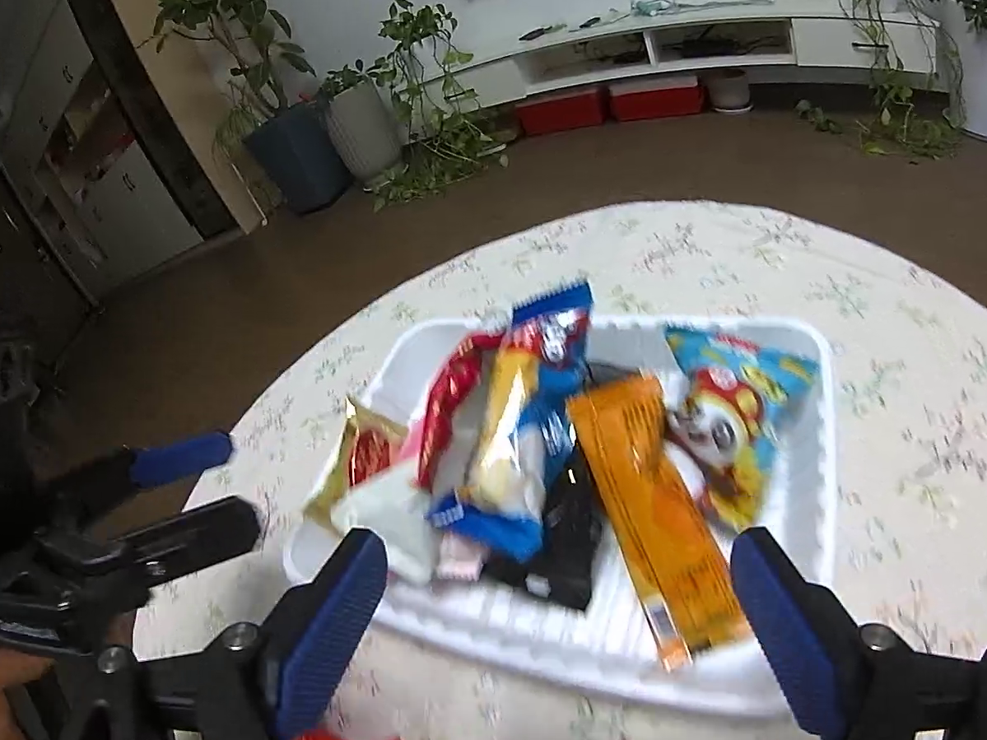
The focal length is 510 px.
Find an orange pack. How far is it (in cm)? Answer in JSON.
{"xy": [671, 553], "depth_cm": 18.2}
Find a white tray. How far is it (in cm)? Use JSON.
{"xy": [602, 649], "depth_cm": 18.6}
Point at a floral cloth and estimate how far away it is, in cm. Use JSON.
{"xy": [946, 438], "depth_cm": 19.3}
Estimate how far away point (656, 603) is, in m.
0.18
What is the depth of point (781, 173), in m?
1.25
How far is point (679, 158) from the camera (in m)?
1.43
